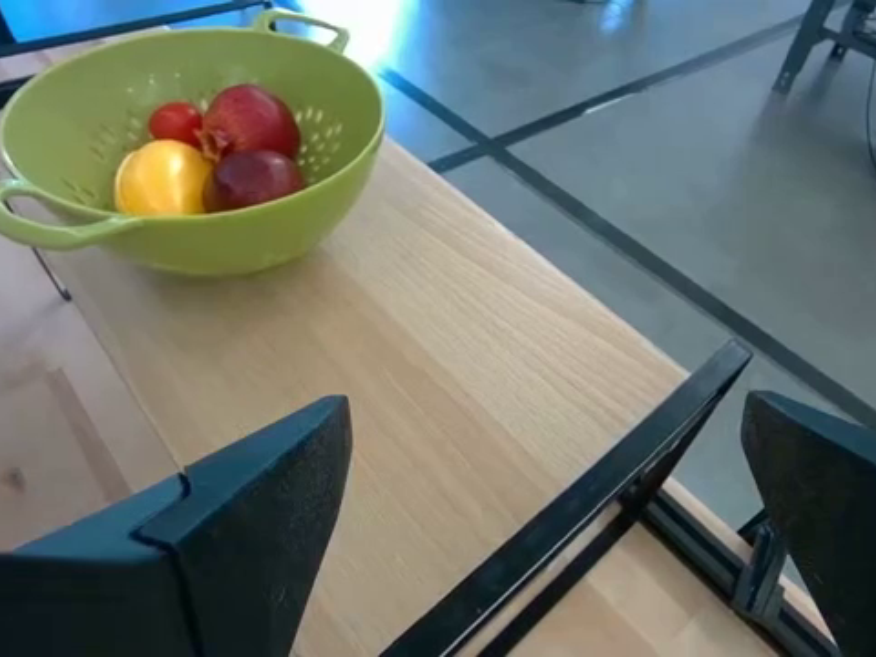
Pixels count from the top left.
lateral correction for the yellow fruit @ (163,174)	left
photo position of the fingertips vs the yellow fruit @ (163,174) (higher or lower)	lower
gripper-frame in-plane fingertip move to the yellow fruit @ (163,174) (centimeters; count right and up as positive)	[-16, 3]
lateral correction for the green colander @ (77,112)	left
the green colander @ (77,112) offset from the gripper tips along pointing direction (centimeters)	19
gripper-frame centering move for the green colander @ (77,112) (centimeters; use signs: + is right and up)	[-21, 5]
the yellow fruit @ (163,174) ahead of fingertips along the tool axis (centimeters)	17
